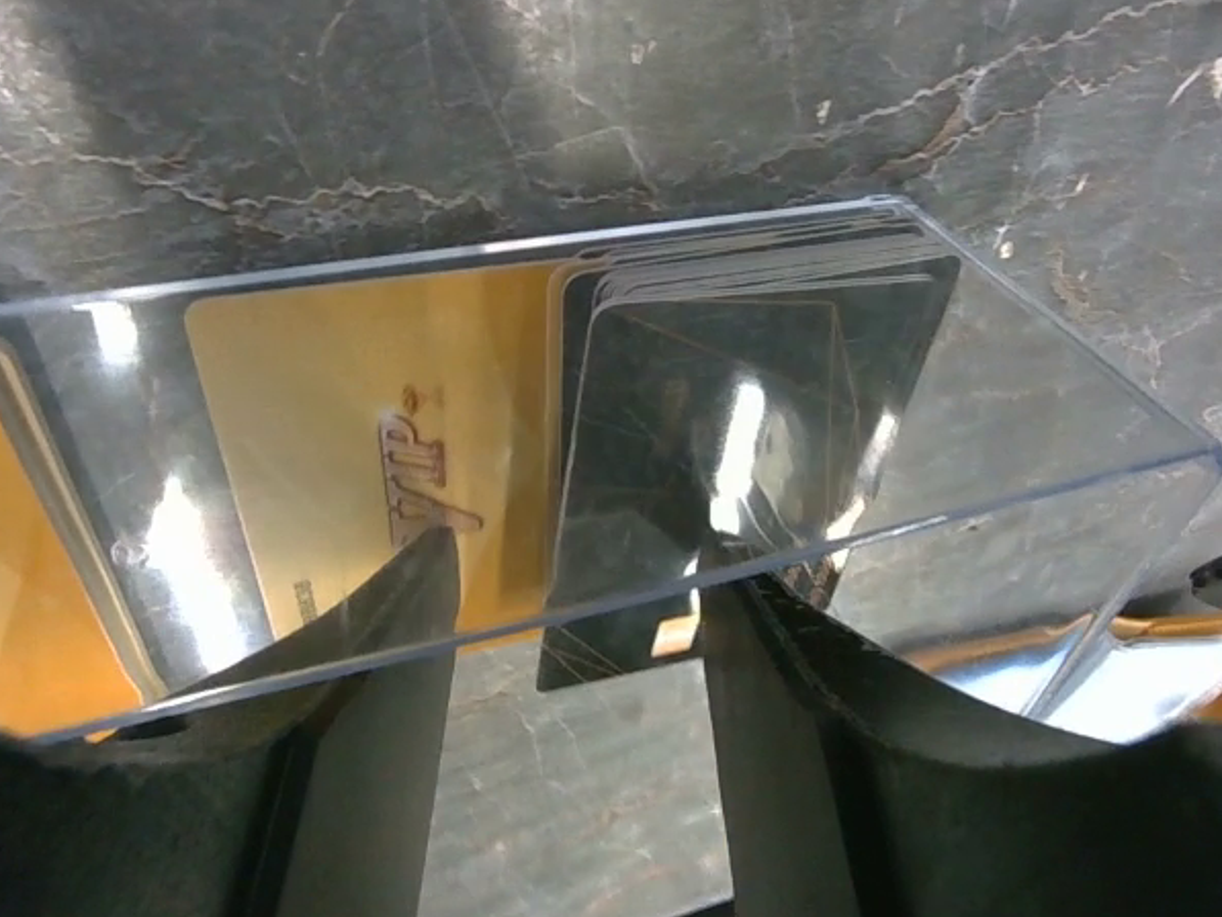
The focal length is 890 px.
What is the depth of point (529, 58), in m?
0.11
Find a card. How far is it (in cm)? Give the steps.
Position in the image: (373, 377)
Edges: (229, 474), (548, 441)
Span in the image = sqrt((548 - 229)**2 + (474 - 441)**2) = 321 px
Physical span ~ 4.5 cm
Depth = focal length * physical span / span in the image = 890 * 4.5 / 321 = 12.5 cm
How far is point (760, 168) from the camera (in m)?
0.13
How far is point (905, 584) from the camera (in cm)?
22.9
